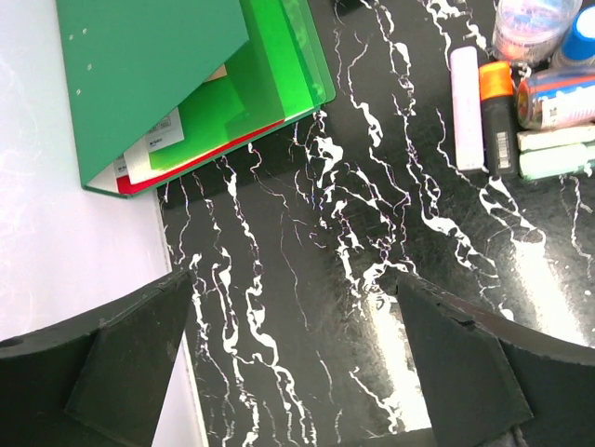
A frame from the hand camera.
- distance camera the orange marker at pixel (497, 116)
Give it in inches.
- 13.0 in from the camera.
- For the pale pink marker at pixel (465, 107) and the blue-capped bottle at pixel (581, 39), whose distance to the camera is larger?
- The pale pink marker, I'd say.
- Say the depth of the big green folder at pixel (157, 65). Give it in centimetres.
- About 35.5 cm.
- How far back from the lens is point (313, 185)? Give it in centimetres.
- 40.4 cm.
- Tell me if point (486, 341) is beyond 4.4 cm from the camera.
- Yes.
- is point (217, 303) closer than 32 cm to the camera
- No.
